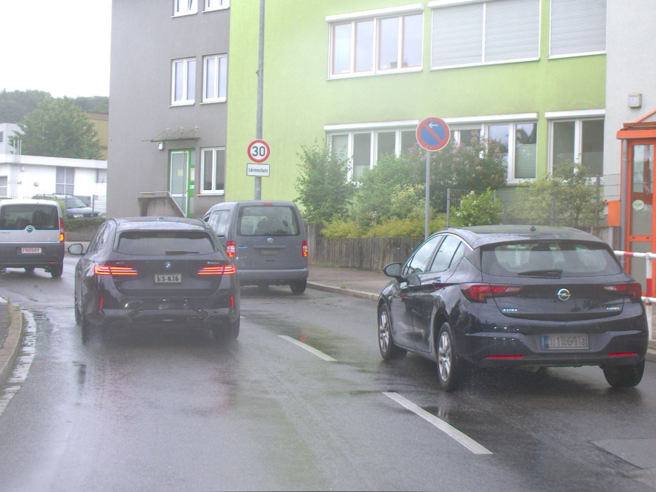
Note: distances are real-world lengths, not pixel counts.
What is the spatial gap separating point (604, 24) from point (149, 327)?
2214cm

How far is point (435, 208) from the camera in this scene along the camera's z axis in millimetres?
33855

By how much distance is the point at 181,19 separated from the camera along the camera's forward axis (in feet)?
168

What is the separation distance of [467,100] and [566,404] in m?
27.2

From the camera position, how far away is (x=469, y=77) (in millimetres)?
38002

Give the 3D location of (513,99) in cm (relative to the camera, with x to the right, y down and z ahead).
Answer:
(487, -383, 3699)

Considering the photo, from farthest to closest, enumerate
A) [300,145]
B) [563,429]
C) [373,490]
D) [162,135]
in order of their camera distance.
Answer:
[162,135], [300,145], [563,429], [373,490]

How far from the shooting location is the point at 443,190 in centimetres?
3571

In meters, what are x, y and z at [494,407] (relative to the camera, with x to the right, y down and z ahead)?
(1.35, 1.30, 11.39)

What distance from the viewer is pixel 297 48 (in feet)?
141

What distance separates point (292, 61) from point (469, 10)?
23.0 feet

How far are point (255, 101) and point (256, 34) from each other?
83.0 inches

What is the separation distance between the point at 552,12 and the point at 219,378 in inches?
991

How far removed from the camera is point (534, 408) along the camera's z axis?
11.3 metres

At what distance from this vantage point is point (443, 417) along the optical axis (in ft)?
35.6

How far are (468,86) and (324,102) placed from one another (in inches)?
219

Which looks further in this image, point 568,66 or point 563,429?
point 568,66

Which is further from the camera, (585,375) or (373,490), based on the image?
(585,375)

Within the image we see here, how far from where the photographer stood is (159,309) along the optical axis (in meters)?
15.6

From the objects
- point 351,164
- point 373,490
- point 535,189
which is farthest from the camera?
point 351,164

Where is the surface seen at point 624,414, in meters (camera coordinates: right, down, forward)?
(2.39, 1.35, 11.33)

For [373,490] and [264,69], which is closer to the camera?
[373,490]

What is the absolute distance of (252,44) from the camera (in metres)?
44.4
